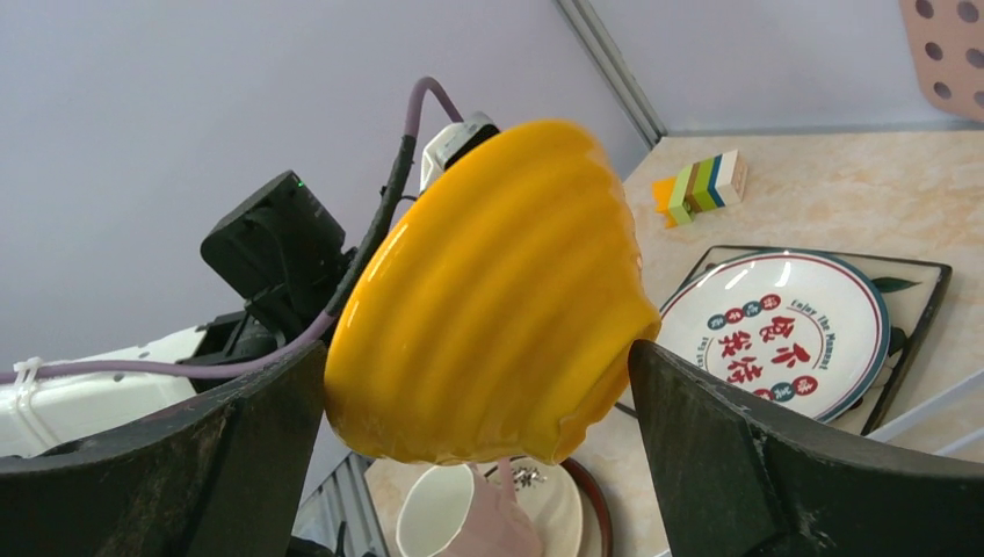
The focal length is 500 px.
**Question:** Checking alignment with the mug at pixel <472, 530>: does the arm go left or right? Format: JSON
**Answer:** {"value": "left"}

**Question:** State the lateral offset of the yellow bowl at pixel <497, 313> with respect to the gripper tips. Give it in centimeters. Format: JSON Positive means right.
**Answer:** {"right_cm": 0.5}

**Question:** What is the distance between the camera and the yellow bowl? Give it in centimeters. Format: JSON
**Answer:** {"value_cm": 12.4}

